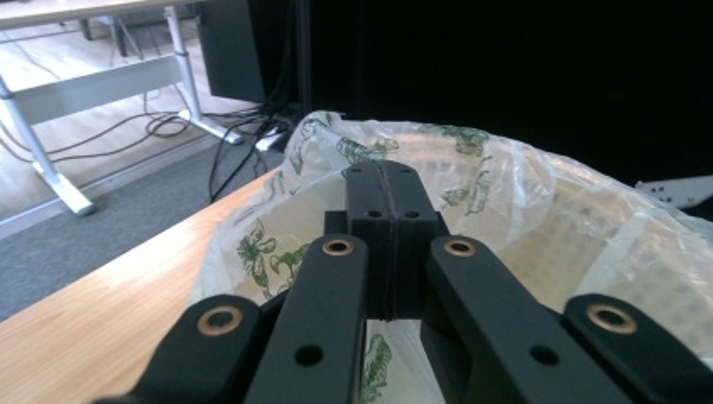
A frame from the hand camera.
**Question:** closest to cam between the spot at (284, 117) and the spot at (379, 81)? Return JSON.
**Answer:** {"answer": "spot at (379, 81)"}

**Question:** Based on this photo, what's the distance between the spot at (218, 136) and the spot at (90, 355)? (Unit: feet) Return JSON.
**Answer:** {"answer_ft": 5.8}

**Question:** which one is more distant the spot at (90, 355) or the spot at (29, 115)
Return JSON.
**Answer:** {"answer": "spot at (29, 115)"}

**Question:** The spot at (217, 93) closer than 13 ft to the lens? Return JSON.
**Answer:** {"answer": true}

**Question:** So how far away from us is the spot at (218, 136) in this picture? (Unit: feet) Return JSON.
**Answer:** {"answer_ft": 6.6}

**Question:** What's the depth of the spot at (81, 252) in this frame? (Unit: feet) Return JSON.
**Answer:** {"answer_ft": 4.4}

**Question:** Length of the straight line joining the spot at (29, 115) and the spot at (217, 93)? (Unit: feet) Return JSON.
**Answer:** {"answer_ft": 3.0}

